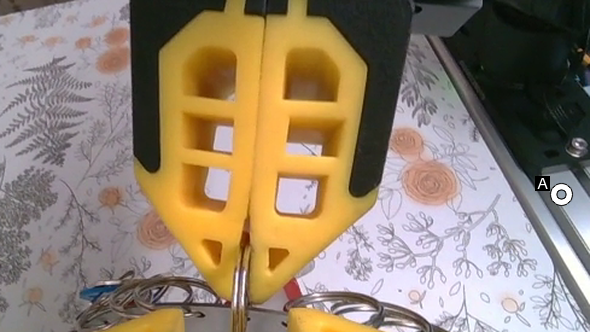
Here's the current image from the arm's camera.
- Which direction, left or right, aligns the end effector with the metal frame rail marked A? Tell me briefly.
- For the metal frame rail marked A, it's right.
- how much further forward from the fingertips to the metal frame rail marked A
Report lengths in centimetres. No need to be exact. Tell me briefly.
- 21 centimeters more.
